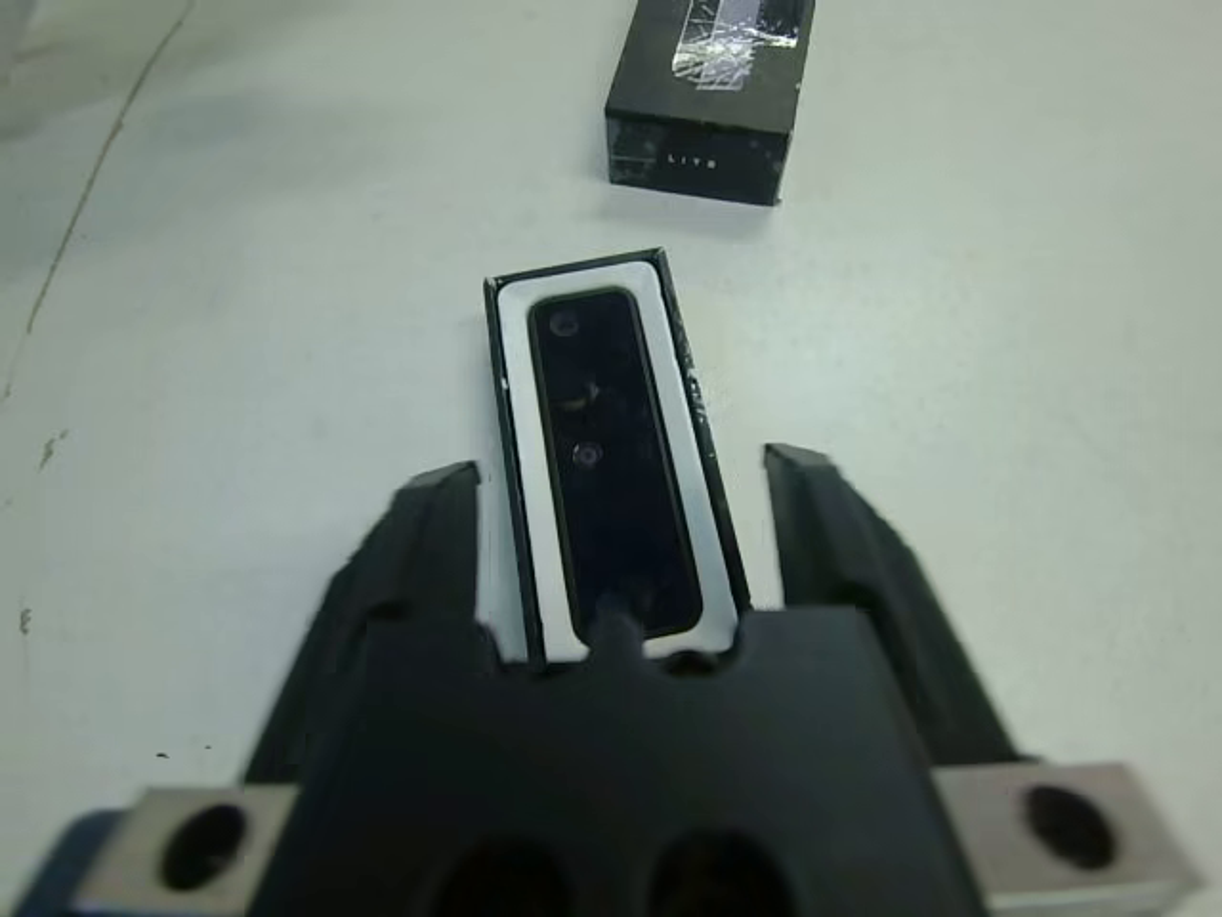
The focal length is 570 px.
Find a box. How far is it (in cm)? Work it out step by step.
Location: (701, 104)
Endpoints: (615, 77), (797, 104)
Span in the image = sqrt((797 - 615)**2 + (104 - 77)**2) = 184 px
True span ~ 5.2 cm
Distance = focal length * true span / span in the image = 570 * 5.2 / 184 = 16.1 cm
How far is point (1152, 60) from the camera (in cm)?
19.3
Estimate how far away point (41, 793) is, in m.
0.132
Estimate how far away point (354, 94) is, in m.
0.198
